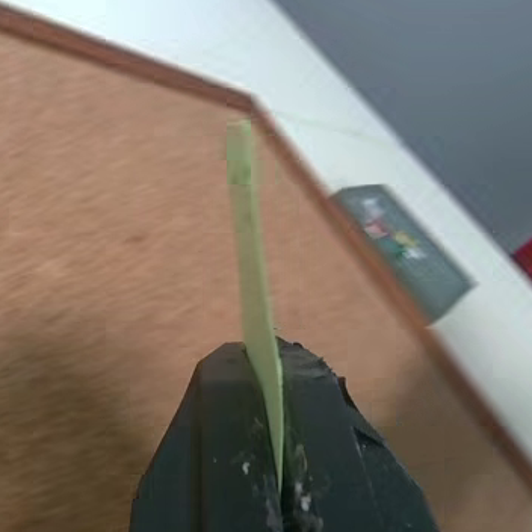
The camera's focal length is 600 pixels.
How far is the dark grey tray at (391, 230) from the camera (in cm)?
36.2
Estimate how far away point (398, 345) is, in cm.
24.3
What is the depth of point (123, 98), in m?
0.231
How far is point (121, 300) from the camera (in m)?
0.153
